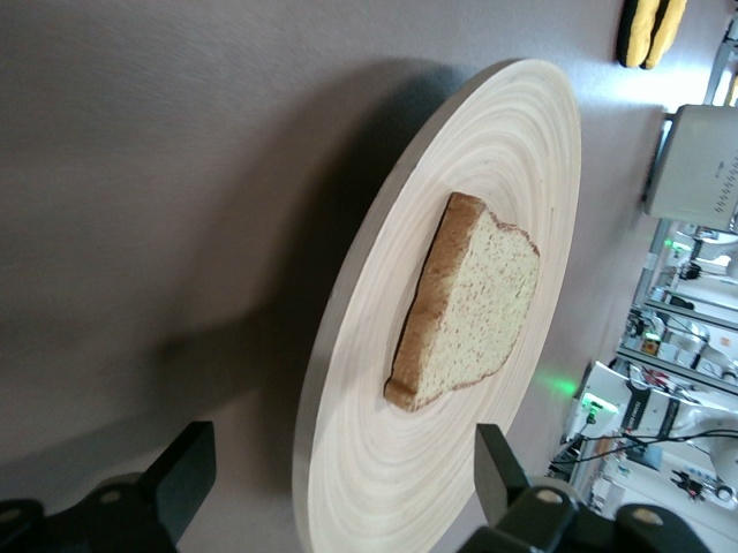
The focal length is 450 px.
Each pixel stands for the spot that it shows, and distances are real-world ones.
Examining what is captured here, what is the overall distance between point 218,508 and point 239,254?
0.113 m

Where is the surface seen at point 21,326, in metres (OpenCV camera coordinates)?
(-0.090, 0.012, 0.113)

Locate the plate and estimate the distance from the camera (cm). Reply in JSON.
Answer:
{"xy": [484, 184], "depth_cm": 25.9}

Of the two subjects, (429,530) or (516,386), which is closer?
(429,530)

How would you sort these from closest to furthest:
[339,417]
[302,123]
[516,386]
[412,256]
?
1. [302,123]
2. [339,417]
3. [412,256]
4. [516,386]

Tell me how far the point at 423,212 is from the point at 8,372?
0.166m

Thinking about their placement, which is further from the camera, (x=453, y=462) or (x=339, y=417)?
(x=453, y=462)

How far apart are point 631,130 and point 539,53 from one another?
0.453m

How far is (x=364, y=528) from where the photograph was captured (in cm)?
23.8

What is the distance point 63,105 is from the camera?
0.106 meters

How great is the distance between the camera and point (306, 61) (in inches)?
6.29

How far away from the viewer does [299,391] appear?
0.214m

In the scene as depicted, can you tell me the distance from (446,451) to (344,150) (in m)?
0.236

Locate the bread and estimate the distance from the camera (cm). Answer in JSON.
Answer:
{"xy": [466, 305], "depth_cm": 25.9}

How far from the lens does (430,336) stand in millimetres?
239

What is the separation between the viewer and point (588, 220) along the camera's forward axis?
62.9 cm

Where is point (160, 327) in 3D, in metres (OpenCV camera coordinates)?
(-0.069, 0.015, 0.145)

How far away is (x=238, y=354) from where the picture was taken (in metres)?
0.175

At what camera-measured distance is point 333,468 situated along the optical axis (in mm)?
196
